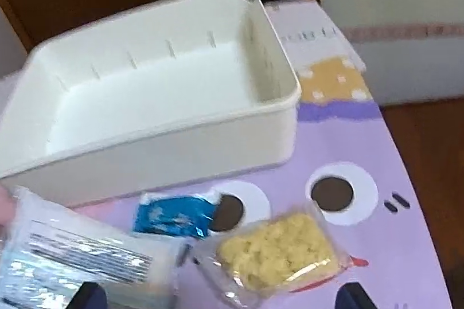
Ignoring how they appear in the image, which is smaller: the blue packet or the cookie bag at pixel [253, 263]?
The blue packet.
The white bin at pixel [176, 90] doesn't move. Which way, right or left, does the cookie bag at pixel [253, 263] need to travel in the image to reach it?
Left.
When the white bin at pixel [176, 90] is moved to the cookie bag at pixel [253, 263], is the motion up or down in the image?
Down.
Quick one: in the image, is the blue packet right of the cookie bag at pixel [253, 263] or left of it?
Left.
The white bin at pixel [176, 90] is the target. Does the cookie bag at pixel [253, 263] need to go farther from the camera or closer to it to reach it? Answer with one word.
Farther.
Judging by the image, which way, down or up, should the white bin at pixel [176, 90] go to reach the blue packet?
Down.
